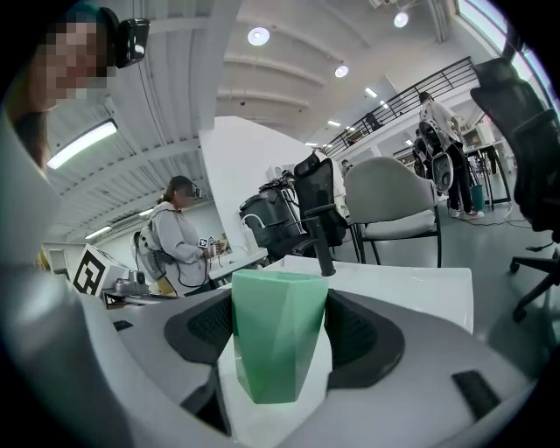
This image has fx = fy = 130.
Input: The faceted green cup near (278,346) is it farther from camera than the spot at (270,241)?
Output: no
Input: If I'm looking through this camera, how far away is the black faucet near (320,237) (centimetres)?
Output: Depth: 36 centimetres.
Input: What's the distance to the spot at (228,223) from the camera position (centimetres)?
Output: It's about 166 centimetres away.
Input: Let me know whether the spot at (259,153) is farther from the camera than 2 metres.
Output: yes
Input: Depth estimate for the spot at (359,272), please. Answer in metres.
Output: Roughly 0.31 metres from the viewpoint.
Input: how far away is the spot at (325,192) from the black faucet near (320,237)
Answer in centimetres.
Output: About 75 centimetres.
